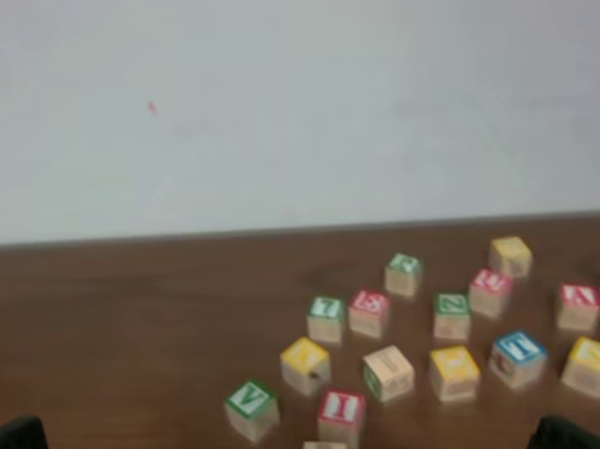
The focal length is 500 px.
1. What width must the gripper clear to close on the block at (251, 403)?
42 millimeters
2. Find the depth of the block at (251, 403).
390 millimeters
